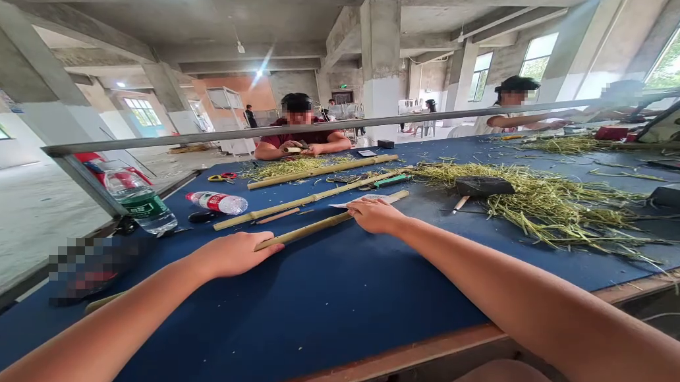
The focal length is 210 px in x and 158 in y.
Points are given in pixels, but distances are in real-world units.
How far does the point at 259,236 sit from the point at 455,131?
212.4 cm

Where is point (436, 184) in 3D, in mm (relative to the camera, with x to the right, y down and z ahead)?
(305, -29, 653)

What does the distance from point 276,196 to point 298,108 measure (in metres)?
0.929

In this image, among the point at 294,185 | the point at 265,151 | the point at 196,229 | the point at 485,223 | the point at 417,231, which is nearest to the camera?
the point at 417,231

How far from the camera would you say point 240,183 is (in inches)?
32.64

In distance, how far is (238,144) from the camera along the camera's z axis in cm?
514.1

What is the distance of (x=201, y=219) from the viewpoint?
540 millimetres

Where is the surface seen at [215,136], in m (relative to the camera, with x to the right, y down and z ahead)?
(-0.388, -0.225, 0.646)

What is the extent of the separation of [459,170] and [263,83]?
350.97 inches

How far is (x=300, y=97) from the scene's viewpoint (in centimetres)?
120.9

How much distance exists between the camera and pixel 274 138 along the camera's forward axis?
4.251ft

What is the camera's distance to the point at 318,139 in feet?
4.660

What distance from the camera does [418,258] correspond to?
33.1cm

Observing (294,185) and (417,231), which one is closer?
(417,231)

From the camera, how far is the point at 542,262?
1.046 feet

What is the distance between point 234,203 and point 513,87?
2043mm

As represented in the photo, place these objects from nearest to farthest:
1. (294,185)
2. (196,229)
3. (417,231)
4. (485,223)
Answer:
(417,231) < (485,223) < (196,229) < (294,185)

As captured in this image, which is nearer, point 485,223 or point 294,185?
point 485,223

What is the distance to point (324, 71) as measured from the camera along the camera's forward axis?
23.766 feet

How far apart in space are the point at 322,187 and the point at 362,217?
1.056 feet

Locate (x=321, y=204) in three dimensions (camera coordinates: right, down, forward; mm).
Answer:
(-52, 51, 573)

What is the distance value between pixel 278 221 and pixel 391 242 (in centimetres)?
27.6
